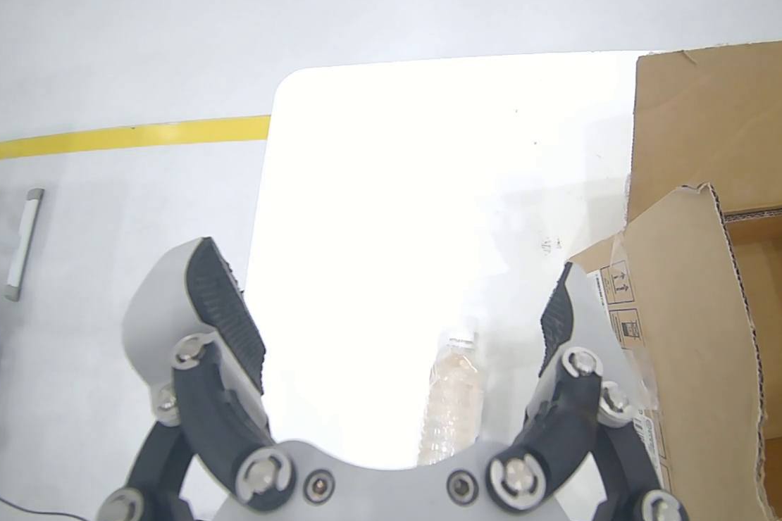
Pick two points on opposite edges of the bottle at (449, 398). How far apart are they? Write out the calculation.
Real span ≈ 6.6 cm
Edges: (427, 395), (482, 404)
Span in the image = √((482 − 427)² + (404 − 395)²) = 56 px
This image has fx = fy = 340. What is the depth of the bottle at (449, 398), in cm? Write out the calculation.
Depth = focal length × real span ÷ span in the image = 340 × 6.6 ÷ 56 = 40.1 cm
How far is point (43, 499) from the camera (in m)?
1.089
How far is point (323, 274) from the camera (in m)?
0.462
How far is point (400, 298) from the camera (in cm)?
43.8
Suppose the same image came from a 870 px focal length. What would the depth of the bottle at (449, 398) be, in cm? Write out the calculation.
Depth = focal length × real span ÷ span in the image = 870 × 6.6 ÷ 56 = 102.5 cm
